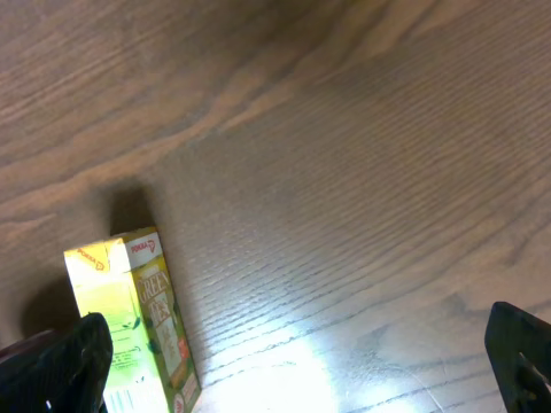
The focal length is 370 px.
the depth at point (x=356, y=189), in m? 0.266 m
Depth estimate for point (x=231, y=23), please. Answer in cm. 26.6 cm
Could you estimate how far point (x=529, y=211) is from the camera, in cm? 25.8 cm
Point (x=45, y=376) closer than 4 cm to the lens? No
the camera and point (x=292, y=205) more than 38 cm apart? No
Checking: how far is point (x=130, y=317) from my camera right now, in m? 0.225 m
